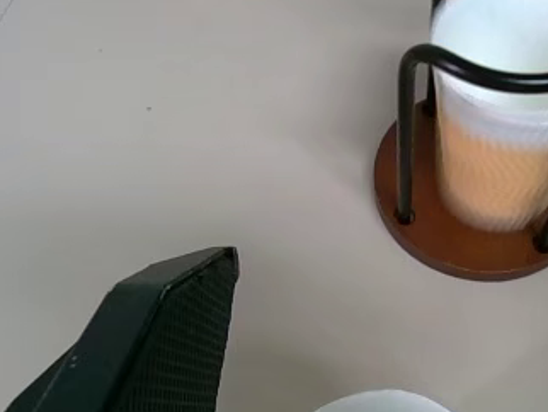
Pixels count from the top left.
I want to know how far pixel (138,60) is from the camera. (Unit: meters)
0.397 meters or so.
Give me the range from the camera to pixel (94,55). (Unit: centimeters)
Maybe 40.4 centimeters.
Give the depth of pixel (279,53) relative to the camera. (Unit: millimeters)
Close to 382 millimeters.
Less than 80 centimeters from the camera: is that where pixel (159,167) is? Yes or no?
yes
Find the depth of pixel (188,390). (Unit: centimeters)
Approximately 8.4 centimeters.
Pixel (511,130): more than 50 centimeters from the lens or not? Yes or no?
no
